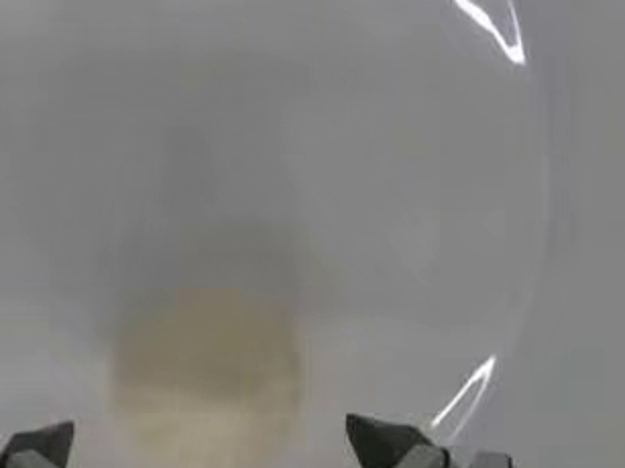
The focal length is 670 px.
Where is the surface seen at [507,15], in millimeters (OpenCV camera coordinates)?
(85, -98, 330)

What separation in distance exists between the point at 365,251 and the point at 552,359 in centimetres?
12.7

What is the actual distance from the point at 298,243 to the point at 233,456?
0.321 ft

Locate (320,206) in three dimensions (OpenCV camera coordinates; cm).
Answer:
(0.2, -1.2, 30.4)

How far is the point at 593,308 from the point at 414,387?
116 millimetres

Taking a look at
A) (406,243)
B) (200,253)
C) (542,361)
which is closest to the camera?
(200,253)

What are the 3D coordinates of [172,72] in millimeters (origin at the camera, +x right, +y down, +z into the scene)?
(-58, -66, 271)

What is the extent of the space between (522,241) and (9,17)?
0.252 metres

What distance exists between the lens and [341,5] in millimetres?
302

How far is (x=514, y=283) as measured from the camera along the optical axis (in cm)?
34.8

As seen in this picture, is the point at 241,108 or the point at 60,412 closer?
the point at 60,412

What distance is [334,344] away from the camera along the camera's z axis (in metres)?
0.309

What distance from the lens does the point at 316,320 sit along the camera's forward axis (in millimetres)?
305

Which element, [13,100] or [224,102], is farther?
[224,102]

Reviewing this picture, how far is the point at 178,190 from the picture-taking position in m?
0.275

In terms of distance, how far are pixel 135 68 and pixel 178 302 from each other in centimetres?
9.7

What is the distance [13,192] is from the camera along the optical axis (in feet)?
0.800

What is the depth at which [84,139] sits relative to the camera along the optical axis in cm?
25.6

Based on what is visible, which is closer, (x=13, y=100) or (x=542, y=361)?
(x=13, y=100)

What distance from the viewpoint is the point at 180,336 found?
276 millimetres

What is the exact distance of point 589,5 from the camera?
37.3cm

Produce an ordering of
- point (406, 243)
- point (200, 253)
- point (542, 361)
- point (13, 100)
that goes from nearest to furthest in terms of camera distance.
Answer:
1. point (13, 100)
2. point (200, 253)
3. point (406, 243)
4. point (542, 361)

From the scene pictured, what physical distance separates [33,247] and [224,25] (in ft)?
0.393
